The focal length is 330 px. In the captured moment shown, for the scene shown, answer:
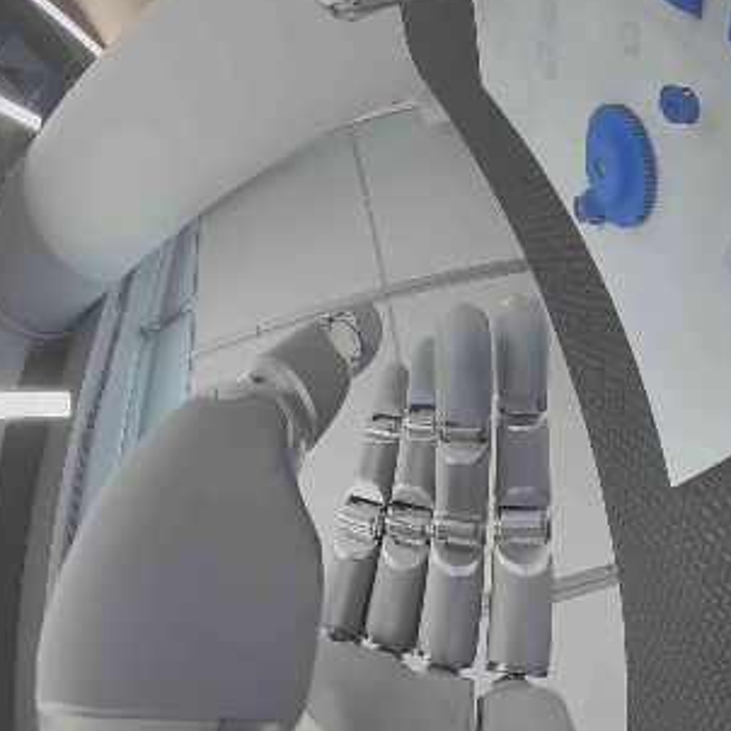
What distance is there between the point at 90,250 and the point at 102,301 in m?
0.475

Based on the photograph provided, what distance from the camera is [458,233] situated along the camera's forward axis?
1.248 meters

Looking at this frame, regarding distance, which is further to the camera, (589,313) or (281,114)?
(281,114)

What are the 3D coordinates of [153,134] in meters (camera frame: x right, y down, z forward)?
(-0.767, -0.773, 1.031)

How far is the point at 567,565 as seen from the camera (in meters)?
0.766

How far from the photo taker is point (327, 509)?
88.0 centimetres

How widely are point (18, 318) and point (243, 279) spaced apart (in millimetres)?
1369

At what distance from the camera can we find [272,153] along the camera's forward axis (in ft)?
4.325

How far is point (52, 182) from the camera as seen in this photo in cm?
91.2

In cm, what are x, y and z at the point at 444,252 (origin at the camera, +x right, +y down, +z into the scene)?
(29.5, -33.8, 122.3)

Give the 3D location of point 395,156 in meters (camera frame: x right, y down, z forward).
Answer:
(0.163, -0.789, 1.487)

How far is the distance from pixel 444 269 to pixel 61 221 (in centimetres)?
162.4

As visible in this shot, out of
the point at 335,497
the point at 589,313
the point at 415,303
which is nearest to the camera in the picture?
the point at 589,313

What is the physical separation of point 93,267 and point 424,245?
1.570 metres

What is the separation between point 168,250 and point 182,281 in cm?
37.7

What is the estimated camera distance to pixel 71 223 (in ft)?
3.541

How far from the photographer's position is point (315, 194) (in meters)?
1.484

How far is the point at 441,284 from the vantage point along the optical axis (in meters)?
1.179

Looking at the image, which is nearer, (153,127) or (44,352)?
(153,127)

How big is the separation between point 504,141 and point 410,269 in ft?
2.866

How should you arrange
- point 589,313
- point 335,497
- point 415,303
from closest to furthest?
point 589,313 → point 335,497 → point 415,303

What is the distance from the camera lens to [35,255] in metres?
1.049

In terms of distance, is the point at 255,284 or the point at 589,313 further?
the point at 255,284
